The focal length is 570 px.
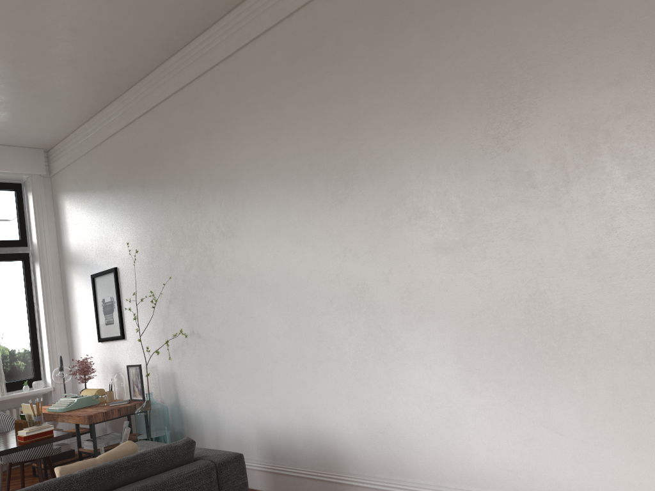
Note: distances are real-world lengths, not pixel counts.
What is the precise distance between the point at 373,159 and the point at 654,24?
1.74m

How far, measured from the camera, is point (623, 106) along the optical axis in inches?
107

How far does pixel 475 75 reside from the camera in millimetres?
3259

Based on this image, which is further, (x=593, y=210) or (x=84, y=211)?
(x=84, y=211)

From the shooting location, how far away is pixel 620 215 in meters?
2.76

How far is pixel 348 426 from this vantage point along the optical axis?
4.05 m

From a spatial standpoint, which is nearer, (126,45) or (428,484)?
(428,484)

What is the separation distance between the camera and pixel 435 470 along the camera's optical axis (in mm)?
3553

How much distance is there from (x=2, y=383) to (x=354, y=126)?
5611 mm

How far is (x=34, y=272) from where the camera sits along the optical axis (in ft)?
24.6

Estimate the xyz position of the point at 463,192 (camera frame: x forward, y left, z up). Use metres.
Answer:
(3.34, -0.80, 0.38)

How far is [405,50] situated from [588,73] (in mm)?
1173

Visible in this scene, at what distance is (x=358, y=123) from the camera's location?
3874mm

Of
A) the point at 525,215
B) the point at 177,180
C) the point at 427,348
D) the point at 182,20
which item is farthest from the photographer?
the point at 177,180

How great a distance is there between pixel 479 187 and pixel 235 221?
2.31 meters

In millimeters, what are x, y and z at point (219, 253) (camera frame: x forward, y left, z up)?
(5039, 958, 39)

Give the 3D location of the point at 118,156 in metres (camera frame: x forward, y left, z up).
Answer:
(6.28, 2.32, 1.12)

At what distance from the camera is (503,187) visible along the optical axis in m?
3.17

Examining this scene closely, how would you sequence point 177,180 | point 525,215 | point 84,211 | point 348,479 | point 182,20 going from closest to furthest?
point 525,215 → point 348,479 → point 182,20 → point 177,180 → point 84,211

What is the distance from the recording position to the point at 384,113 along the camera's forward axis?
12.2 feet

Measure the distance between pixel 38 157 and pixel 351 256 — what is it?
537 centimetres

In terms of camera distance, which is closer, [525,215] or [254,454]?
[525,215]

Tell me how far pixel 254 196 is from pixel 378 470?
2.32 metres
